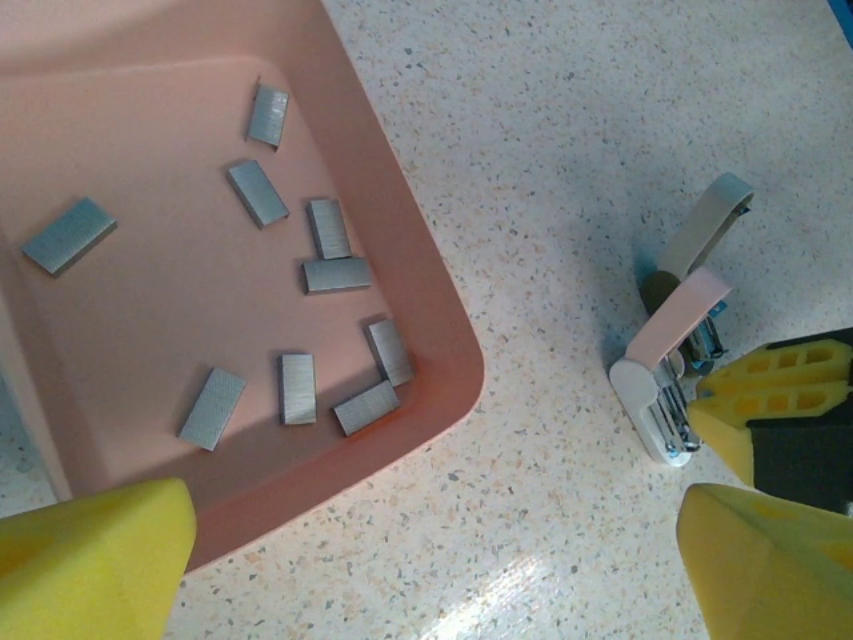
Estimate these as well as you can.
Hey, is the hand aimed at the salmon-pink tray at x=445, y=326 to within about 4 centimeters?
yes
how far do I still have to push forward to be even with the salmon-pink tray at x=445, y=326
I'd say 10.6 centimeters.
